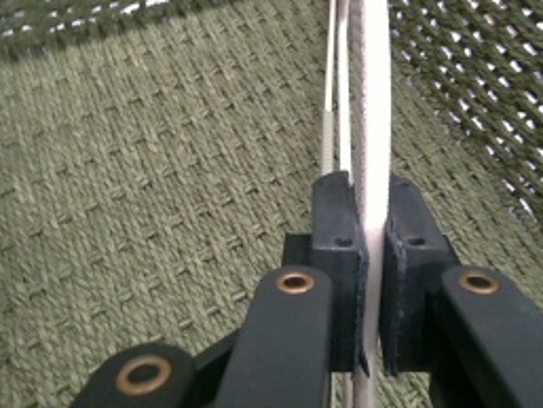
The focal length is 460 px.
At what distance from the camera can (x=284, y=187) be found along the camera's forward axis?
235mm

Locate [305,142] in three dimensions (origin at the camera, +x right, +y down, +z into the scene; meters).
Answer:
(0.019, -0.033, 0.248)

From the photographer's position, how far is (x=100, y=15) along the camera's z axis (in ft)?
0.883

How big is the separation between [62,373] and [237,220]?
0.314 ft

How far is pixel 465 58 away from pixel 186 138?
15.1 centimetres

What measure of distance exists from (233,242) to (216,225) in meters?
0.012

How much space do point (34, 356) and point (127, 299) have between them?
41 millimetres

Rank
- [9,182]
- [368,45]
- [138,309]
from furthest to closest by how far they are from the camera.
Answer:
[9,182] → [138,309] → [368,45]

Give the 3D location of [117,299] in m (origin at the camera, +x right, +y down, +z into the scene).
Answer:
(-0.067, 0.041, 0.209)

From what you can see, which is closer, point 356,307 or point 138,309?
point 356,307

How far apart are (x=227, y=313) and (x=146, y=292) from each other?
0.037 m

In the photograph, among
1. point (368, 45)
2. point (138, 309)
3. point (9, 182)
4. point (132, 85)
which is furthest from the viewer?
point (132, 85)

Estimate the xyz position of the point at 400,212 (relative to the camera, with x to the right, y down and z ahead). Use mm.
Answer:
(25, 2, 89)

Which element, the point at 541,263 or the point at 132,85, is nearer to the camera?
the point at 541,263

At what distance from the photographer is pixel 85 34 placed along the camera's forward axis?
0.271 meters

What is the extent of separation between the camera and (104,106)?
25.2 centimetres

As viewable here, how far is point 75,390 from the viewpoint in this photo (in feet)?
0.631

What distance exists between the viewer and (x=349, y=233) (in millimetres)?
82

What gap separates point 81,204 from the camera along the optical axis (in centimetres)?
22.8

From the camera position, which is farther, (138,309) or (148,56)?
(148,56)

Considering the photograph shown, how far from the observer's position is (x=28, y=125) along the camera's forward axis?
0.808ft

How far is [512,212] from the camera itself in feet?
0.765

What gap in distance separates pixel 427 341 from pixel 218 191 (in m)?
0.168
